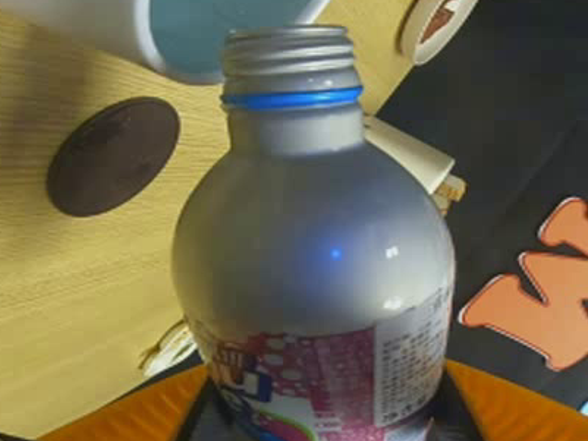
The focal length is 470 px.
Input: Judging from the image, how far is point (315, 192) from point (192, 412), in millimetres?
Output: I get 78 mm.
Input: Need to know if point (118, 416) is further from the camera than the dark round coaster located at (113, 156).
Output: No.
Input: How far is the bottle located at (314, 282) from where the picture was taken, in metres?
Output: Around 0.093 m.
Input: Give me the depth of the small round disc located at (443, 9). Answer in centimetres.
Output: Depth: 60.0 cm.
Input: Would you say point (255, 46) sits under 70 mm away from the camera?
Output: No.
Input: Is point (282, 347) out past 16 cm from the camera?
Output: No.
